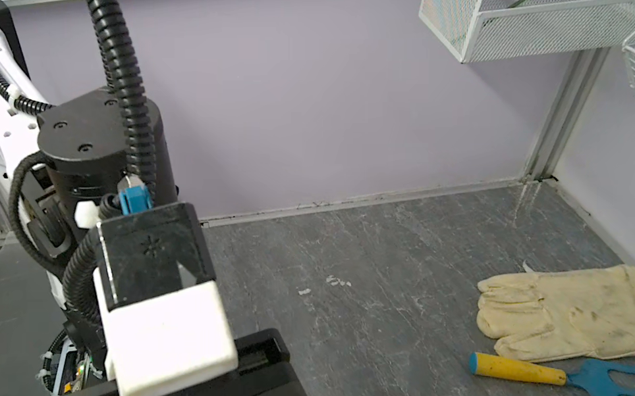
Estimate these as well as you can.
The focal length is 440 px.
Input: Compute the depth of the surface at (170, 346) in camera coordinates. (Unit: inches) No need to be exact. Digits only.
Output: 4
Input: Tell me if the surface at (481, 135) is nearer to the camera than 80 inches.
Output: yes
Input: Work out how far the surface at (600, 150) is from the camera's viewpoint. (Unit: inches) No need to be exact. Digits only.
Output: 33
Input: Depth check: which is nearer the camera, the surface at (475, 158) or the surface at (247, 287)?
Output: surface at (247, 287)
